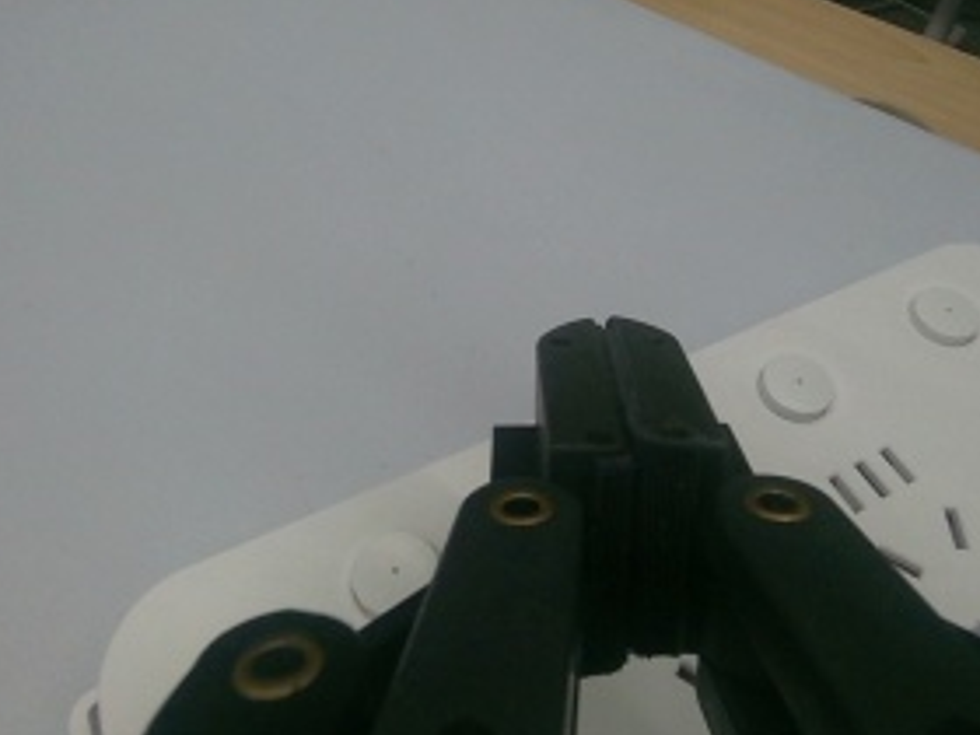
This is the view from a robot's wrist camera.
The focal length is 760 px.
Should a planner that only sees the right half of the picture be able to grasp the power strip?
yes
If the hand sits mid-frame, which side of it, left or right, has less room to spare because of the round button located at (799, 393)?
right
To centre the power strip in the next shot, should the wrist yaw left or right?
right
